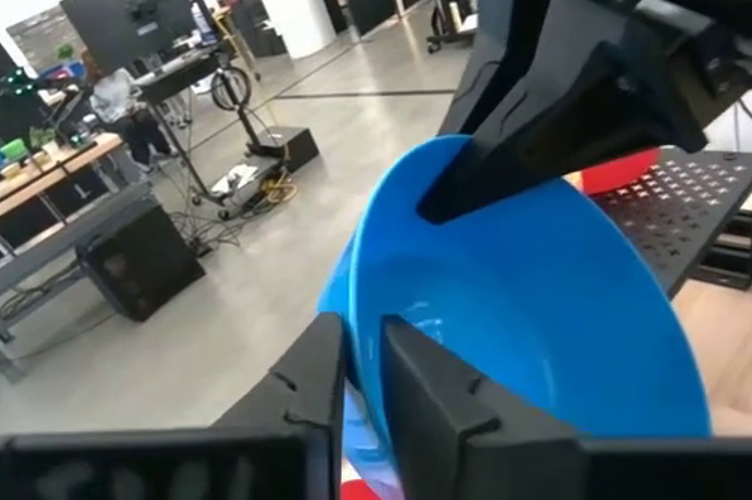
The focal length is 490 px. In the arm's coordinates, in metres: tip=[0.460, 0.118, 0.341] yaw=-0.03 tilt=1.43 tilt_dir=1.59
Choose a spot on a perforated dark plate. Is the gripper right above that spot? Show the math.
Perforated dark plate: at (692, 201)
Going straight down, the gripper lands at: (366, 334)
Error right in the picture ≈ 0.234 m
Error up in the picture ≈ 0.253 m
Picture right, in the arm's axes = (cos(yaw), sin(yaw)) = (cos(-0.03), sin(-0.03)) = (1.000, -0.030)
Picture up, in the arm's axes = (-sin(yaw), cos(yaw)) = (0.030, 1.000)
Move = error right * picture right + error up * picture up = 0.234 * (1.000, -0.030) + 0.253 * (0.030, 1.000) = (0.242, 0.246) m
Target = tip + move = (0.460, 0.118) + (0.242, 0.246) = (0.702, 0.364) m
Length of the move = sqrt(0.242^2 + 0.246^2) = 0.345 m
Lined up (within 0.02 m)? 0.345 >= 0.02, so no
